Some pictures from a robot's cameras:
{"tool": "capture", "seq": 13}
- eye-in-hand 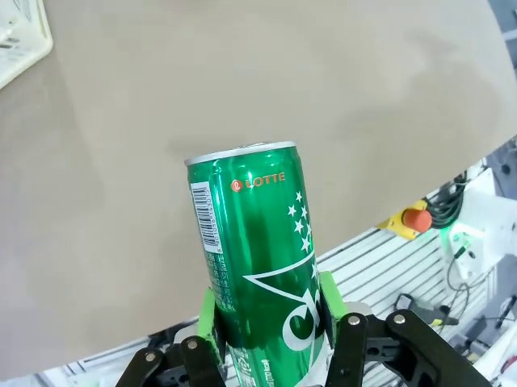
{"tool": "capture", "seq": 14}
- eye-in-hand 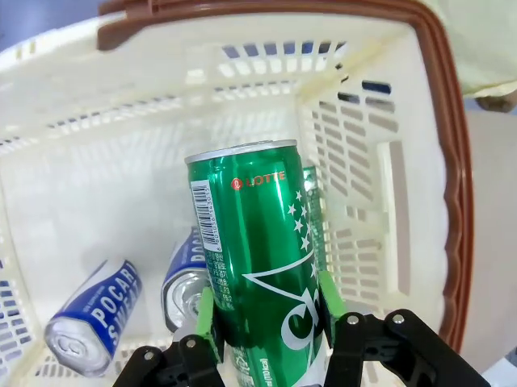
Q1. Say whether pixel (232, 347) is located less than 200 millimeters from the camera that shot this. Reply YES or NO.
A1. YES

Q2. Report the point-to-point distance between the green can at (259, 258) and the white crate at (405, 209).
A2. 105 millimeters

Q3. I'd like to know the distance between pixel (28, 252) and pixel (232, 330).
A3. 287 millimeters

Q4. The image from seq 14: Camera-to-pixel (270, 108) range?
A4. 292 millimeters

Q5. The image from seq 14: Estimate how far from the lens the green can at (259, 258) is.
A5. 108 millimeters

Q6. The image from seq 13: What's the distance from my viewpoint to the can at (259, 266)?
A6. 109 millimeters

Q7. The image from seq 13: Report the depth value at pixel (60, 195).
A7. 284 millimeters

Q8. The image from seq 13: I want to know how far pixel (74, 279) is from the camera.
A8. 298 millimeters

